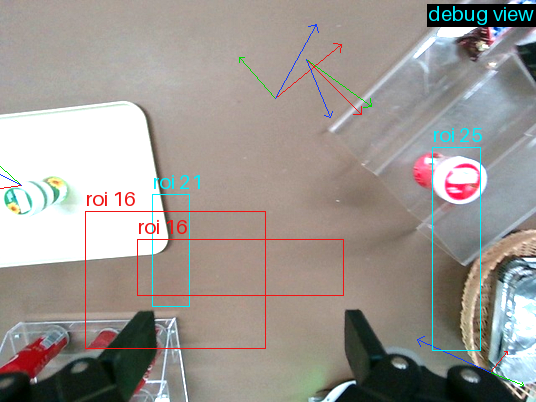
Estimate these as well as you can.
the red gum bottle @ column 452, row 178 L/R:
Right.
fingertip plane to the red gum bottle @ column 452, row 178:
8.9 in.
